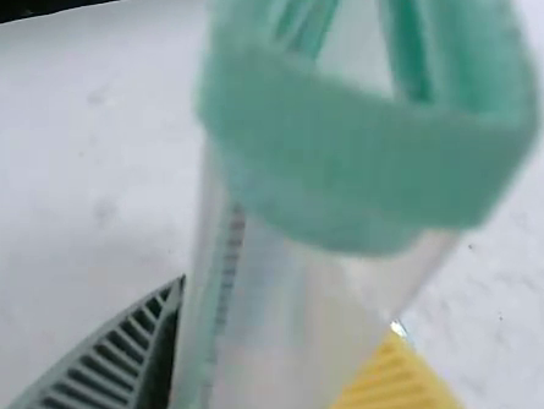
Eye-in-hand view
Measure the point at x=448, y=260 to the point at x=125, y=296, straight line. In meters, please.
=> Around 0.163 m, point to point.
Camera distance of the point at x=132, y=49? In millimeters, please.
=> 395 mm or so.
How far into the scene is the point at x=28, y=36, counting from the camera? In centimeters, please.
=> Somewhere near 39.7 cm.
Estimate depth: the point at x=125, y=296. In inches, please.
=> Roughly 10.4 in.
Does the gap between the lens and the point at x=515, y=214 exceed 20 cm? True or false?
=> True.
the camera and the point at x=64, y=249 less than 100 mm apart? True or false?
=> False.
